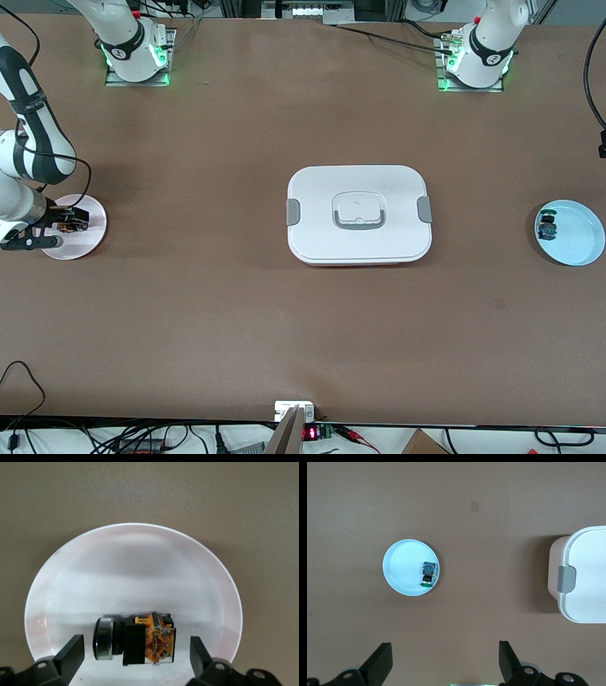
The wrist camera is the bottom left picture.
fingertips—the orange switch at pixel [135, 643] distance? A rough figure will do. 2 centimetres
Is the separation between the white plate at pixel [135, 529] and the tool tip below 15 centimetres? yep
